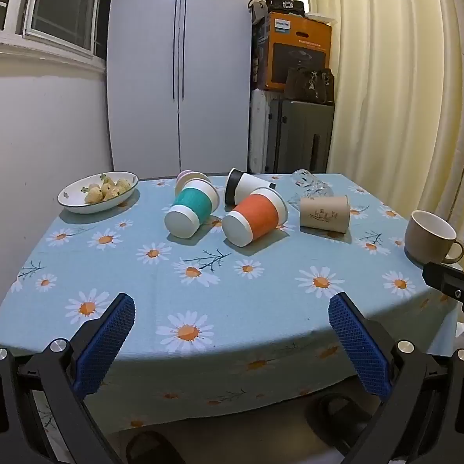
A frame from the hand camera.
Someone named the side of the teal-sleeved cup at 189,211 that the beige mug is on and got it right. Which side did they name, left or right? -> Right
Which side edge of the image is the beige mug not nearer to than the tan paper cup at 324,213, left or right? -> Left
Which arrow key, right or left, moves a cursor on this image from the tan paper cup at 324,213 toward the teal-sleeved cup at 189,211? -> Left
